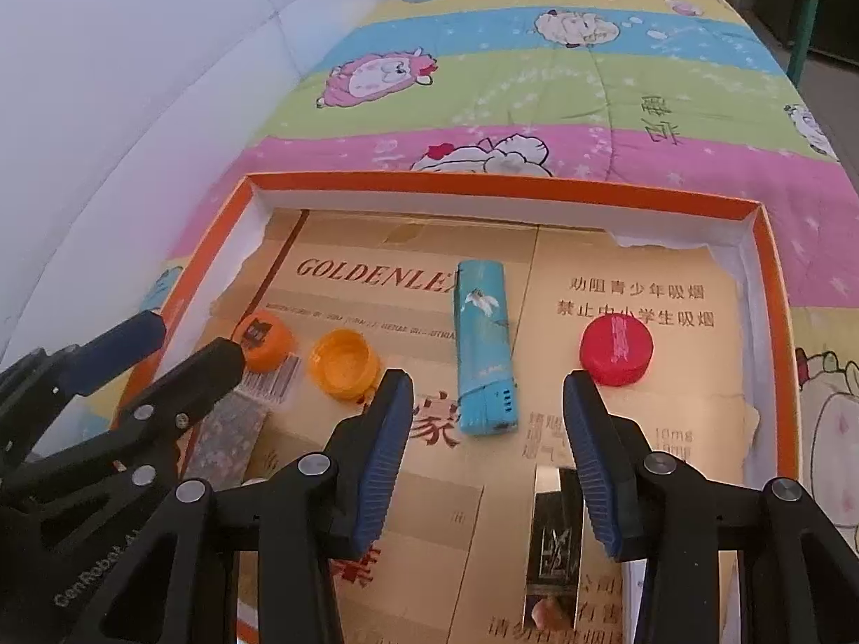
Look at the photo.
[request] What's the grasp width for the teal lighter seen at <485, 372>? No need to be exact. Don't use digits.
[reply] two centimetres
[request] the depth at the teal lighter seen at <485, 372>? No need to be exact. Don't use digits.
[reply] sixteen centimetres
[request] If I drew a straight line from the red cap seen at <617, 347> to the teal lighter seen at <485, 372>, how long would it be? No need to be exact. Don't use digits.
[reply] five centimetres
